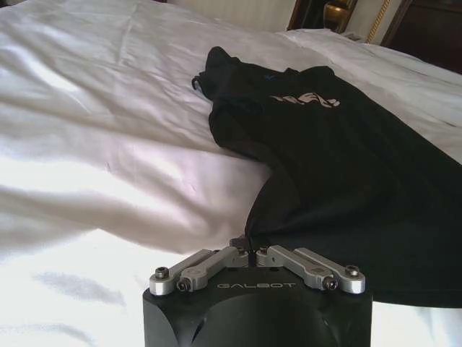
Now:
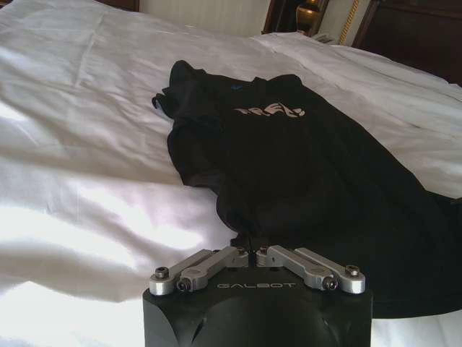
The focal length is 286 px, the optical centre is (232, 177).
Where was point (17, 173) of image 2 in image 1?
[78, 134]
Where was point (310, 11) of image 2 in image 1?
[338, 9]
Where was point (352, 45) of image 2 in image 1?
[381, 44]
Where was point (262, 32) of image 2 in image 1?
[287, 29]
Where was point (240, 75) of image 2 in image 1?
[272, 66]
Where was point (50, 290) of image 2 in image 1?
[115, 238]
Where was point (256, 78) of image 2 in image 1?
[288, 69]
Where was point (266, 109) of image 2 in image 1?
[300, 98]
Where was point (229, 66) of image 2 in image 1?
[260, 56]
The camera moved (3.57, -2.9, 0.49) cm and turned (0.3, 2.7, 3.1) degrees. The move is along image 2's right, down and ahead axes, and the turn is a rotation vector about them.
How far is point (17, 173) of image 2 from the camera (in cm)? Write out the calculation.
Same point in image 1: (78, 134)
Lens distortion: small
With the camera's turn undone = (78, 134) rotated by (-0.3, -2.7, -3.1) degrees = (58, 143)
Disparity in x = 58 - 17 = 41 px
Pixels from centre = 58 - 232 = -174 px
Depth = (focal length · move right - pixels from centre · move ahead) / disparity = (286 · 3.57 - (-174) · 0.49) / 41 = (1021.02 - (-85.26)) / 41 = 1106.28 / 41 = 27.0 cm
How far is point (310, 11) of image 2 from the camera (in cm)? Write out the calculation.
Same point in image 1: (338, 9)
Lens distortion: small
With the camera's turn undone = (338, 9) rotated by (-0.3, -2.7, -3.1) degrees = (314, 9)
Disparity in x = 314 - 310 = 4 px, too small to triangulate
Estimated depth ≈ 238.8 cm
